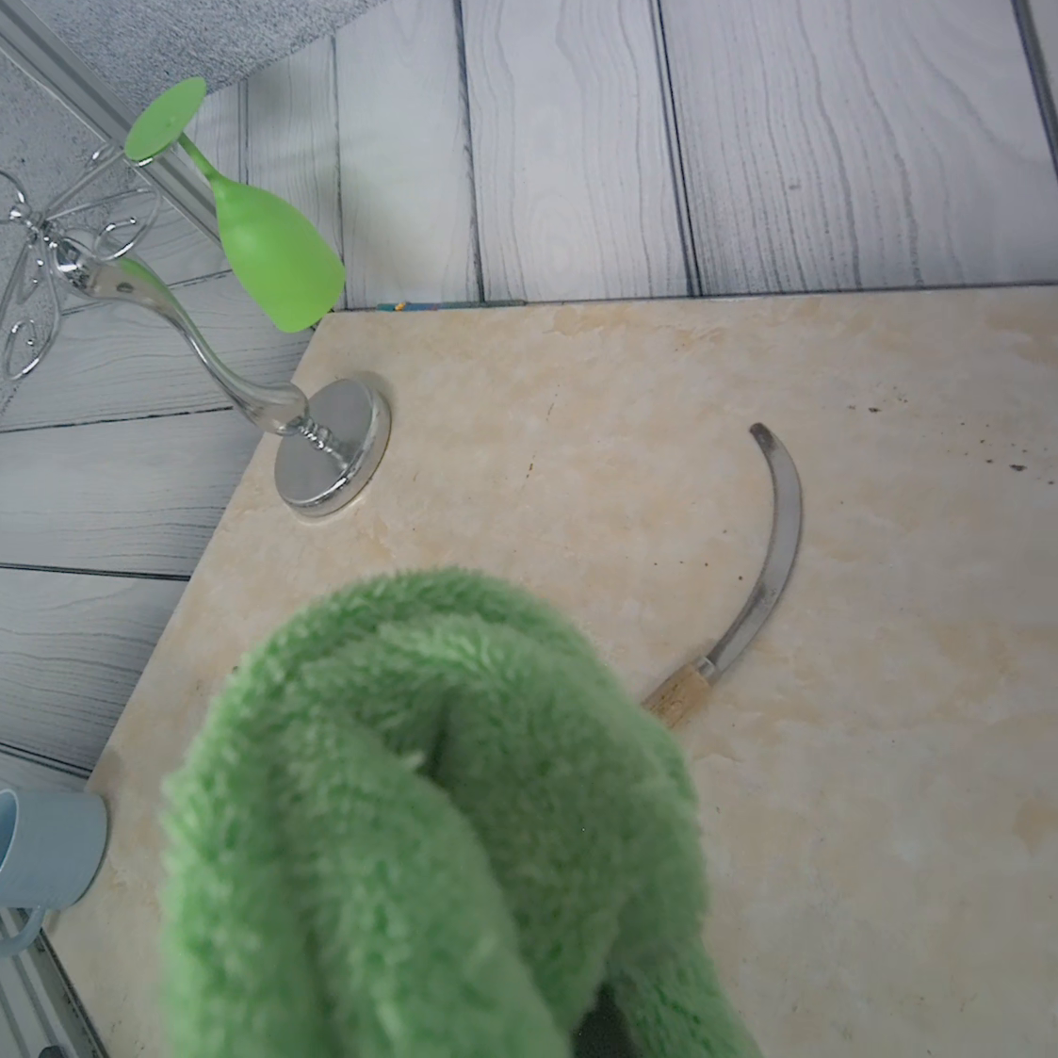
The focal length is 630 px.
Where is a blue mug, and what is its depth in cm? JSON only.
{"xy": [33, 854], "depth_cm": 56.5}
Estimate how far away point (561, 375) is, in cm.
53.4
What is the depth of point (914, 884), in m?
0.295
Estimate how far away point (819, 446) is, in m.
0.396
